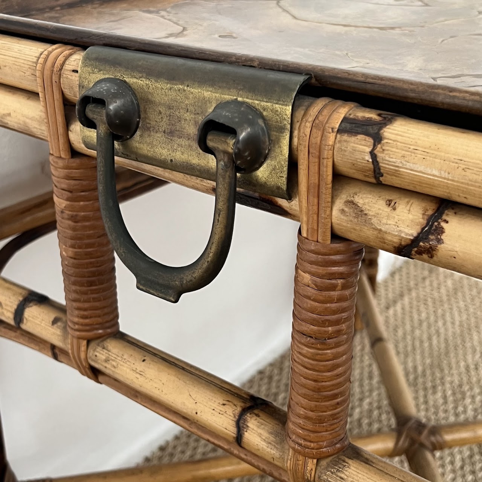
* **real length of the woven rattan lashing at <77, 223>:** 16.8 cm.
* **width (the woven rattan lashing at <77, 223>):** 2.2 cm.
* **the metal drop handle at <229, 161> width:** 7.1 cm.
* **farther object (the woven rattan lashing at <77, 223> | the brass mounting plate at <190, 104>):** The woven rattan lashing.
